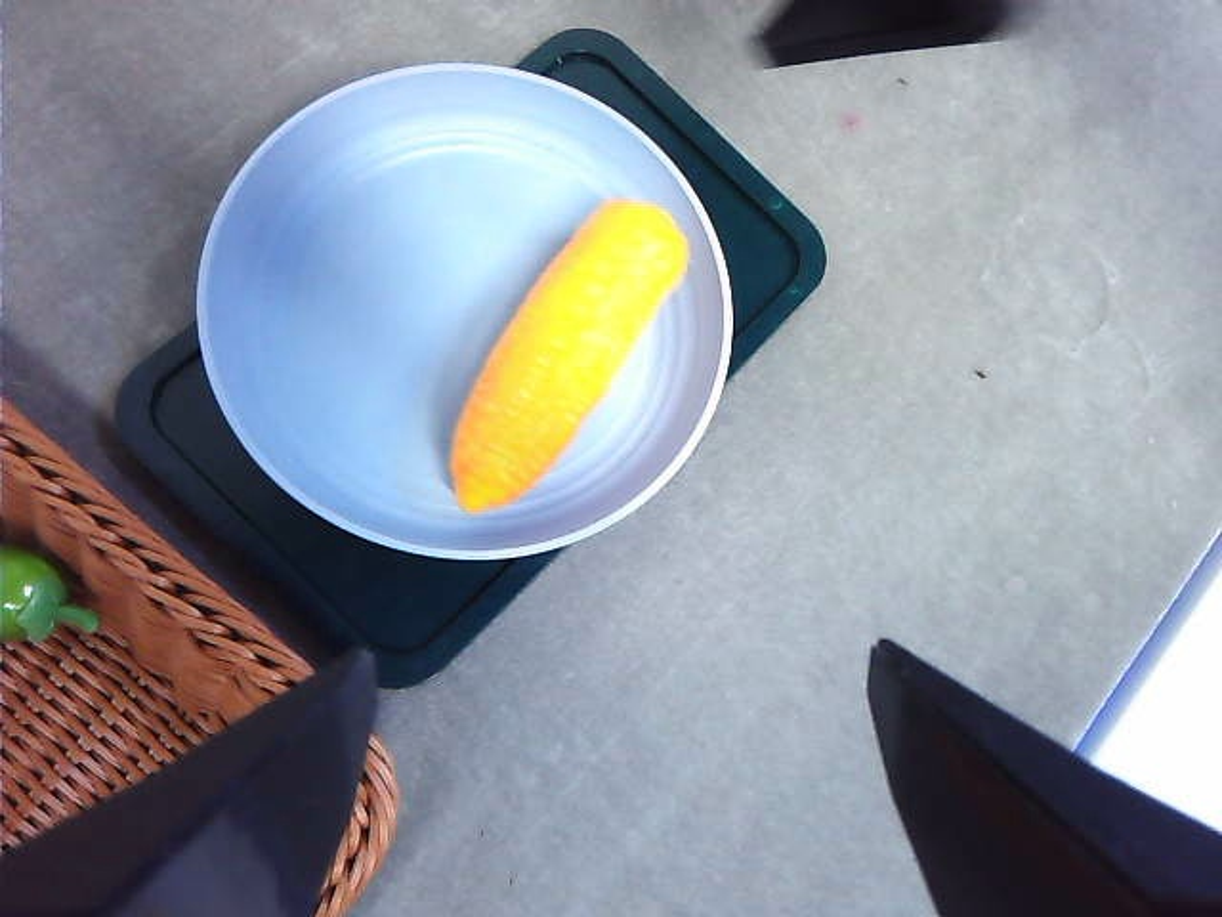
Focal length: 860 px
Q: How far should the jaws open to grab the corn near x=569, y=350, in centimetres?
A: 4.6 centimetres
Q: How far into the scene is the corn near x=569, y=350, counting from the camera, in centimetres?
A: 31.6 centimetres
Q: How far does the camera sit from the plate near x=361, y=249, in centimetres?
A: 36.1 centimetres
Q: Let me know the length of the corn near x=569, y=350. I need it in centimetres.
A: 13.8 centimetres
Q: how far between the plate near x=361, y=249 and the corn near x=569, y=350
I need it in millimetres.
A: 110 millimetres
